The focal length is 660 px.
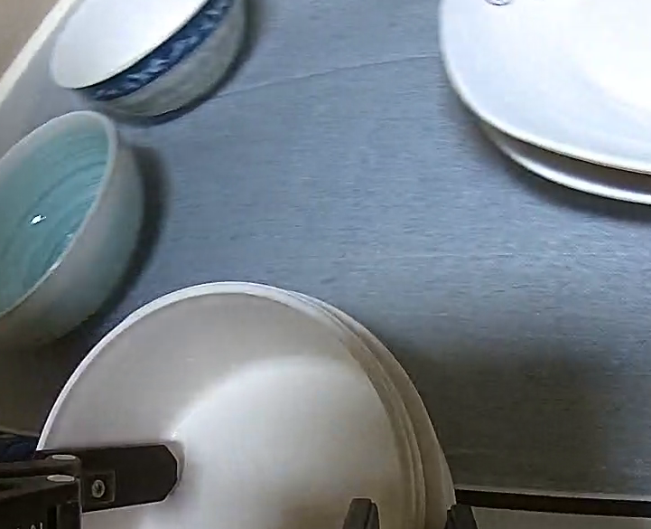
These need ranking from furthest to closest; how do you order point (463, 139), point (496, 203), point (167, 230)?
point (167, 230)
point (463, 139)
point (496, 203)

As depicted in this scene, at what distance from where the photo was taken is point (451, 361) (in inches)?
8.85

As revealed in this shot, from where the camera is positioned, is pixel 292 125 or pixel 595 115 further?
pixel 292 125

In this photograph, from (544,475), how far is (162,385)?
117mm

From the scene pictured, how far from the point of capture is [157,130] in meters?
0.38

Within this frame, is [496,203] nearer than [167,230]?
Yes

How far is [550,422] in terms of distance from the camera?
0.20 metres

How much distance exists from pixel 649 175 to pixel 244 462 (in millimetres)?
147

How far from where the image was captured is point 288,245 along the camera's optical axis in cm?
28.6

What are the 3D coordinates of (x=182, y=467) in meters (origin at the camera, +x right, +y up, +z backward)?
(-0.044, -0.059, -0.192)

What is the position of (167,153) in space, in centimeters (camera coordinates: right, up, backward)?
(-8.7, 6.2, -36.3)

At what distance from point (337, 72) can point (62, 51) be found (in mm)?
169

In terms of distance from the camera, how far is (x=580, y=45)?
260mm

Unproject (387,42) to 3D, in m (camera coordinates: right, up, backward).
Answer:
(0.030, 0.115, -0.336)

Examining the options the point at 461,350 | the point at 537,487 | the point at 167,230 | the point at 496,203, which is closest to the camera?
the point at 537,487

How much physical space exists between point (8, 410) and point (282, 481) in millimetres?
200

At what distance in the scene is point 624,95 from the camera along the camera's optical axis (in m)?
0.24

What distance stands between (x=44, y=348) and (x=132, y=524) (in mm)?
163

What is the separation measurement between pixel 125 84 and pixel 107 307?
0.11m

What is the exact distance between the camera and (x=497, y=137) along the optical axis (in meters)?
0.23

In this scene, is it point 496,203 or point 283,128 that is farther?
point 283,128

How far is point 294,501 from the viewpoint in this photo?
0.17m

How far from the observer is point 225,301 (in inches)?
6.73
